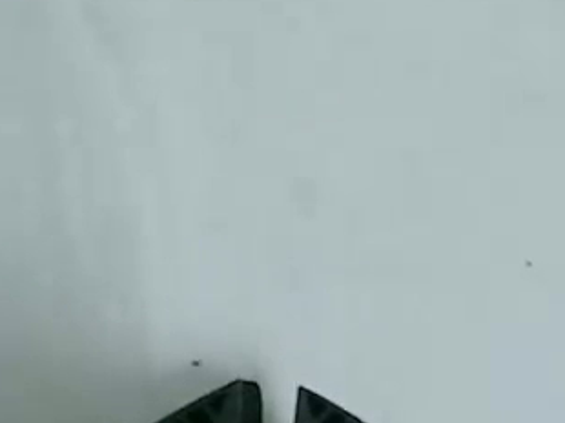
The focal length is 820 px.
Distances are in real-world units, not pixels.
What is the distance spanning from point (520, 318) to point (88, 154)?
7.3 centimetres

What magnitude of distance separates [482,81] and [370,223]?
2.9cm

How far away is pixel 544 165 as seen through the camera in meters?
0.136

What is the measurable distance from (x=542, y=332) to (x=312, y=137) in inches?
1.97

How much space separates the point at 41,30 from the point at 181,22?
0.020 meters

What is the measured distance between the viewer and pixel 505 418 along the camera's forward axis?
0.132m

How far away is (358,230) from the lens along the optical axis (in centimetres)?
13.0

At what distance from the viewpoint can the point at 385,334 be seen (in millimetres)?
130

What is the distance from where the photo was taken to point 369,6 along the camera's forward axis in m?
0.132

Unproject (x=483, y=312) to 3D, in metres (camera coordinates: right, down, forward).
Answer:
(0.033, 0.017, 0.133)

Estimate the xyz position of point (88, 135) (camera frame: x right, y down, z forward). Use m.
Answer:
(-0.028, -0.011, 0.123)

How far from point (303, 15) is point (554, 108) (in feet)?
0.144

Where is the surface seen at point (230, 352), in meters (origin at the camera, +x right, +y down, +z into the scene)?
(-0.008, 0.022, 0.126)

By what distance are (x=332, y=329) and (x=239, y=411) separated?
0.023m

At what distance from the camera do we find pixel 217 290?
126 millimetres

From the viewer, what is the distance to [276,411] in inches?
4.98

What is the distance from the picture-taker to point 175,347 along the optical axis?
0.124 metres

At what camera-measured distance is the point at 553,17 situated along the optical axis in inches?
5.35
